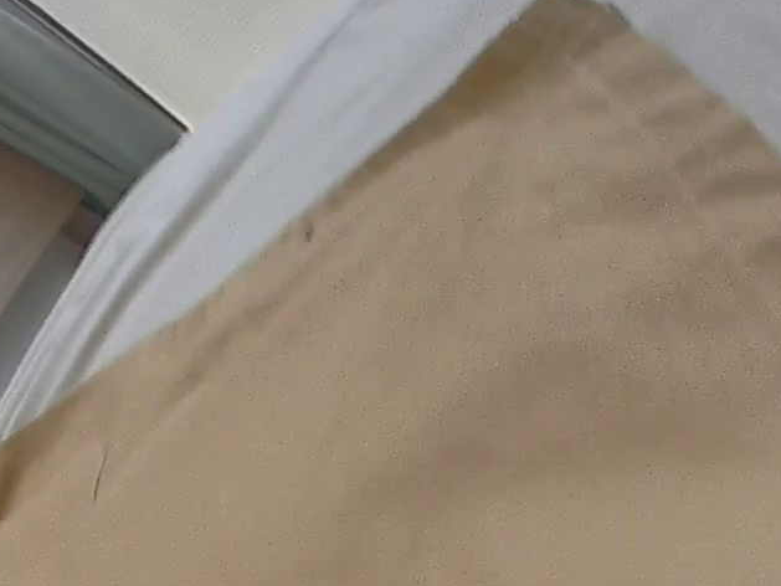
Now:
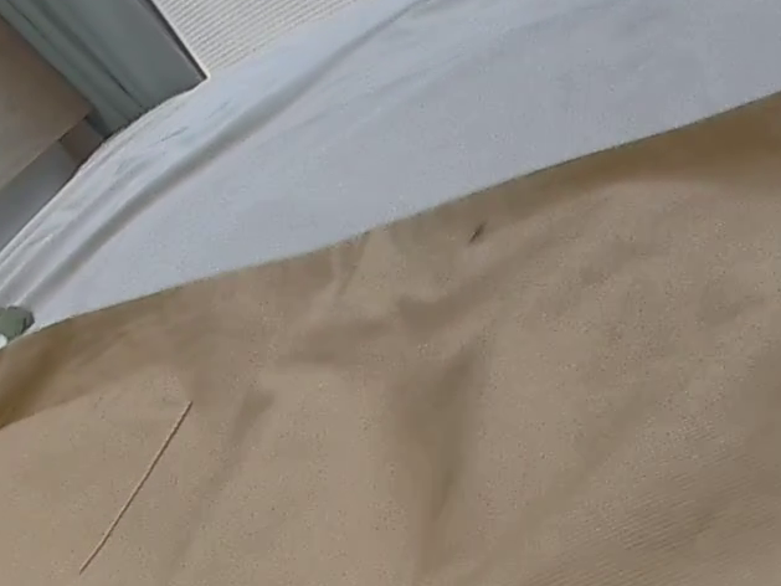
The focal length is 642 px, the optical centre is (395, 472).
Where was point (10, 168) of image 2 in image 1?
[16, 271]
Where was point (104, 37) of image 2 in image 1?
[75, 118]
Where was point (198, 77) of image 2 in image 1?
[179, 132]
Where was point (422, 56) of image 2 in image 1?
[380, 55]
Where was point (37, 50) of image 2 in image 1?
[16, 147]
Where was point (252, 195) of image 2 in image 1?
[221, 270]
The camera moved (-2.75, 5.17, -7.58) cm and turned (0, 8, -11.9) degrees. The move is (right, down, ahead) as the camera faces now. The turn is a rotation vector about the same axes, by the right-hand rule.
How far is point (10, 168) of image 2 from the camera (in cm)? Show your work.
In image 1: (16, 271)
Lens distortion: too large to triangulate
Depth ~ 107.1 cm
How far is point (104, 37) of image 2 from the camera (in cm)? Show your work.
In image 1: (75, 118)
Lens distortion: too large to triangulate
Depth ~ 106.7 cm
